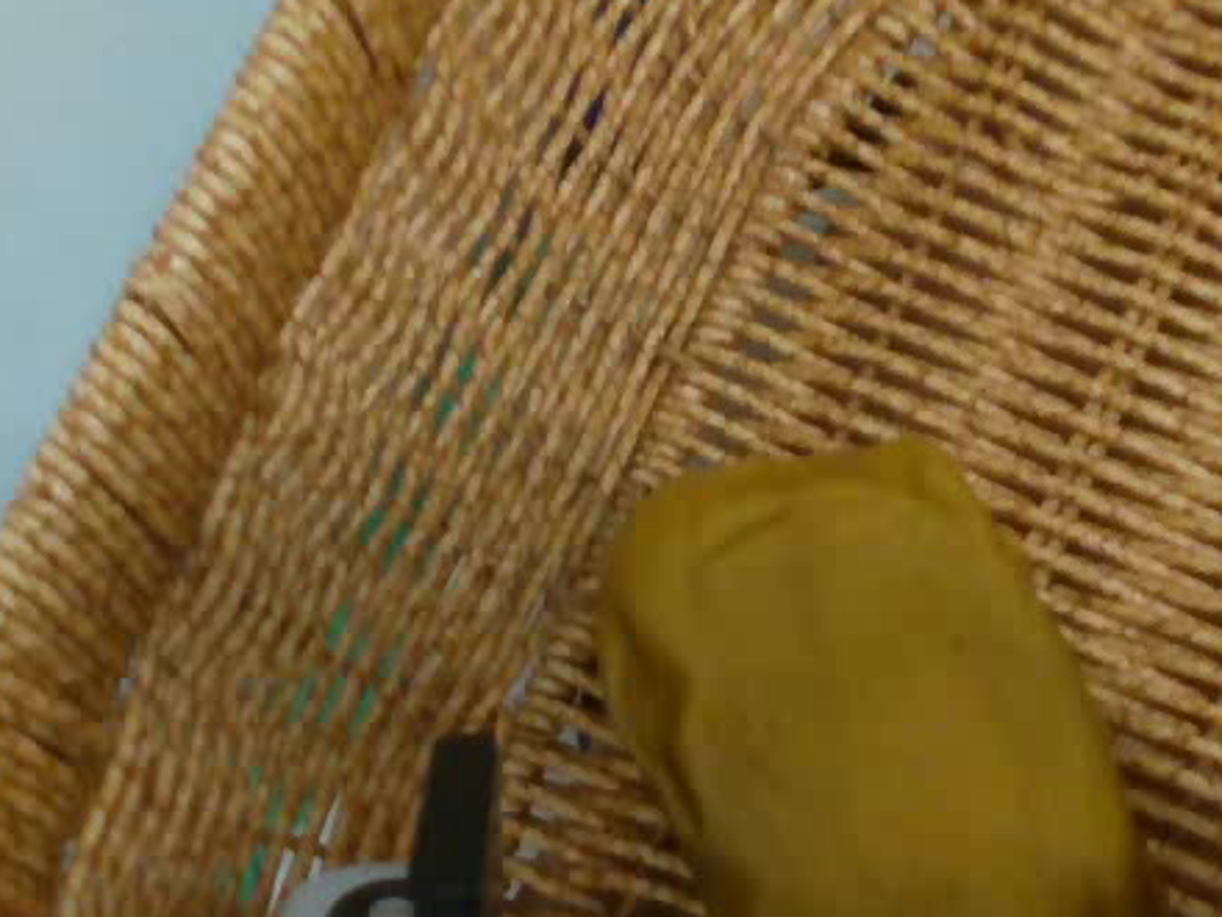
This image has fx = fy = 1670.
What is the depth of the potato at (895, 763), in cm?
19.2
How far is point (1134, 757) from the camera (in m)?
0.23
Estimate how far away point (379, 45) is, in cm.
25.4
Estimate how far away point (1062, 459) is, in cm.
24.3
